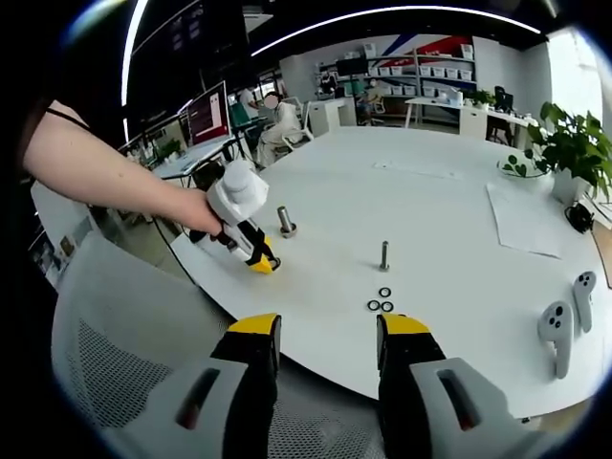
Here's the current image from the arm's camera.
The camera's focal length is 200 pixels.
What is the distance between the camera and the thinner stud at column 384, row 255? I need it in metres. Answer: 0.296 metres.
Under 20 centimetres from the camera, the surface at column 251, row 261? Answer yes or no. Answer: No.
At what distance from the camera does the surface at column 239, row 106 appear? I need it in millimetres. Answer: 1686 millimetres.
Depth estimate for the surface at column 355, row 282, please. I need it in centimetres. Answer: 31.0 centimetres.
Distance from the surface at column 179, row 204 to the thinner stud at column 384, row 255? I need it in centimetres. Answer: 31.1 centimetres.
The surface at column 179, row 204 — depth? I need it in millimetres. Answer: 231 millimetres.
